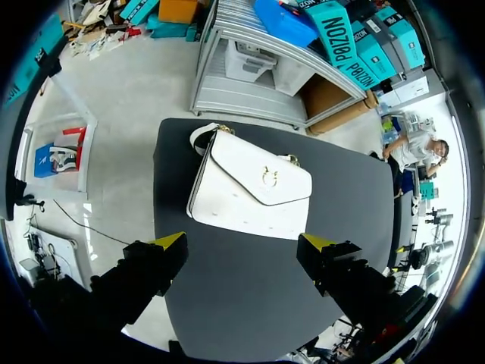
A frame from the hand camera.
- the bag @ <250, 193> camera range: 22.2 cm.
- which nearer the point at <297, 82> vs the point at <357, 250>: The point at <357, 250>.
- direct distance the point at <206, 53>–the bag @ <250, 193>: 63.8 cm.
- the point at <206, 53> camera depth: 50.5 cm.
